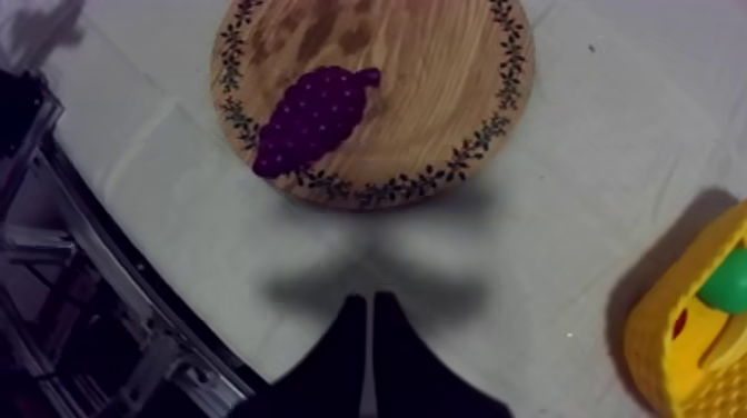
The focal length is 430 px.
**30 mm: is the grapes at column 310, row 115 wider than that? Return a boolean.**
true

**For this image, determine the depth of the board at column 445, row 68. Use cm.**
37.3 cm

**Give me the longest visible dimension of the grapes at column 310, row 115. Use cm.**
10.4 cm

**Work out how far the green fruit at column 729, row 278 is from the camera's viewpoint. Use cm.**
29.2 cm

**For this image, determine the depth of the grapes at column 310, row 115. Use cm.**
33.3 cm

